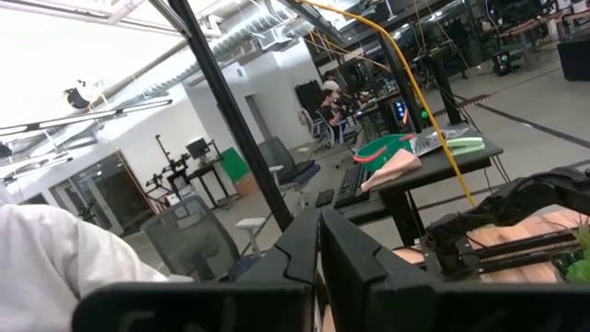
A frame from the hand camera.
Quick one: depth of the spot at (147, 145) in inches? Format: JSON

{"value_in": 204.0}

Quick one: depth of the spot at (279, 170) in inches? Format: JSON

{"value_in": 142.1}

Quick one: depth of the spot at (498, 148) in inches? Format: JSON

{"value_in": 39.5}

